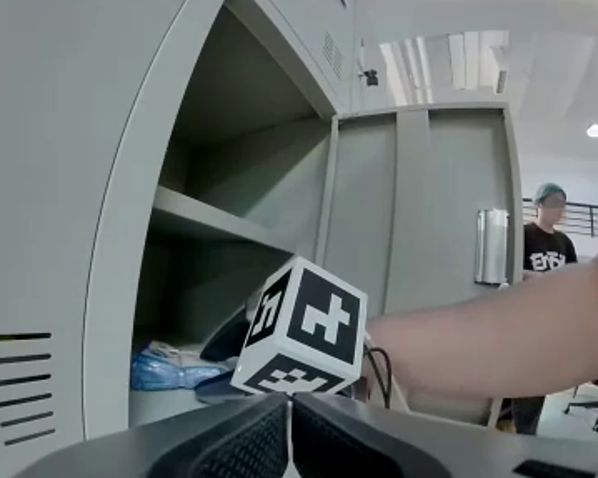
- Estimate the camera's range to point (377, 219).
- about 33.6 centimetres
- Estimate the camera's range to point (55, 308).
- about 8.9 centimetres
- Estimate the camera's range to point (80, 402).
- about 9.3 centimetres
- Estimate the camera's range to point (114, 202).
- about 11.9 centimetres
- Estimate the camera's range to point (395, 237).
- about 31.2 centimetres
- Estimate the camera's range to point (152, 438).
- about 5.2 centimetres
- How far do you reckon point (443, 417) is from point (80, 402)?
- about 34.8 centimetres
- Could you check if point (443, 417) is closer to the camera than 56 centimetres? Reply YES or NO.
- YES
